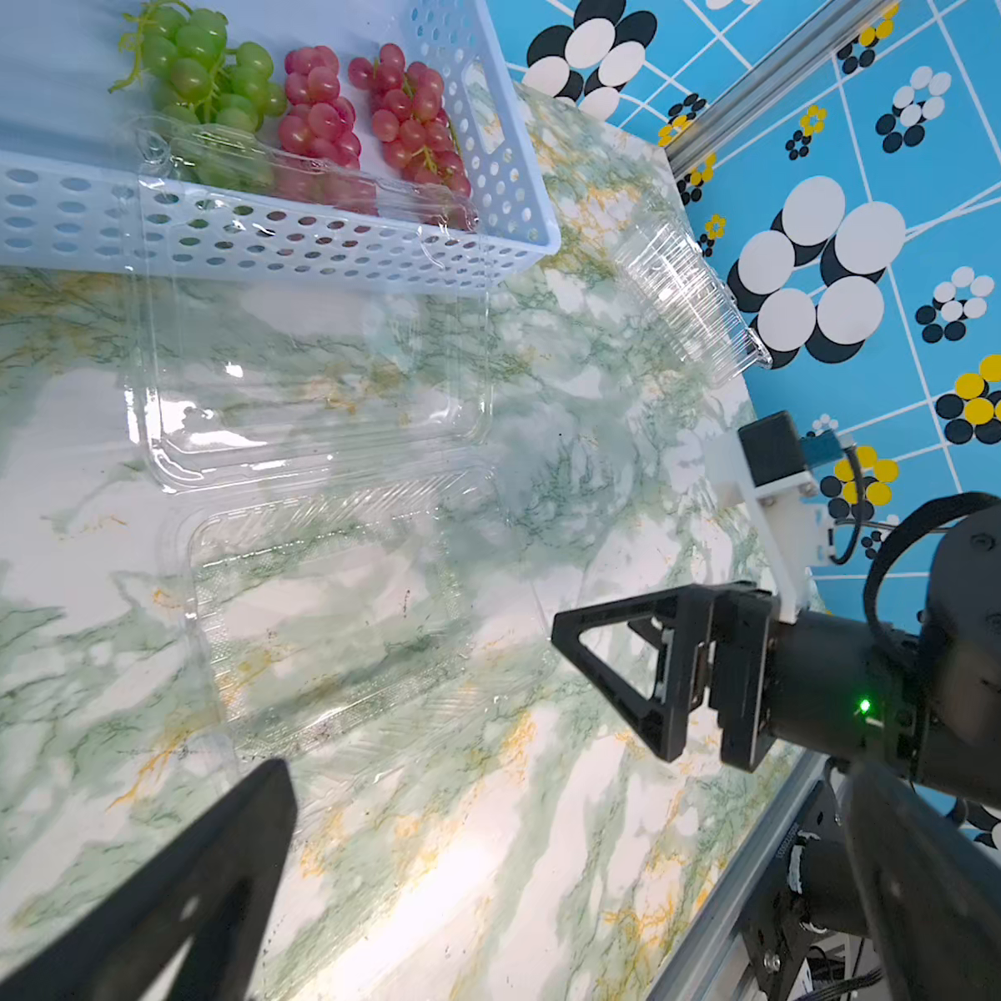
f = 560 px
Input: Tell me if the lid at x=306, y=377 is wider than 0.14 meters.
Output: Yes.
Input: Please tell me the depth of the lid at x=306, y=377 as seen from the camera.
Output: The depth of the lid at x=306, y=377 is 33.0 centimeters.
